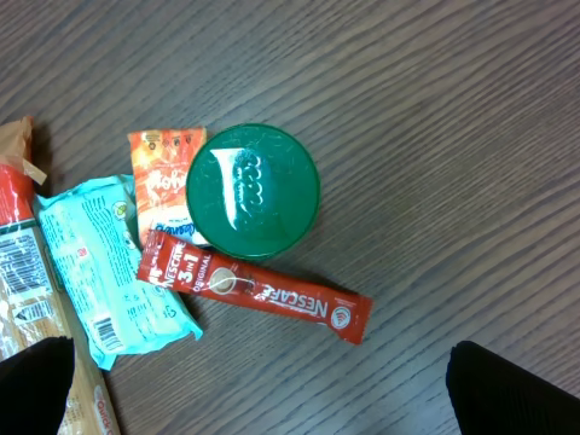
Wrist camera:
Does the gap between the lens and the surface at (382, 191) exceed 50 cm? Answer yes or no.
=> No.
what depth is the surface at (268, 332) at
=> 27.9 cm.
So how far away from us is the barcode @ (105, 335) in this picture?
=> 25.5 cm.
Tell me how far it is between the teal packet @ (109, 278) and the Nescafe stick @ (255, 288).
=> 9.7 cm.
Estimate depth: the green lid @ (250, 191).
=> 18.7 cm.
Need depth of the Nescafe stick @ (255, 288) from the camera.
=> 25.1 cm.
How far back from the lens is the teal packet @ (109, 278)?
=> 25.0 cm.
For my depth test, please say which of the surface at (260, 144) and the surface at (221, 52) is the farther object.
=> The surface at (221, 52).
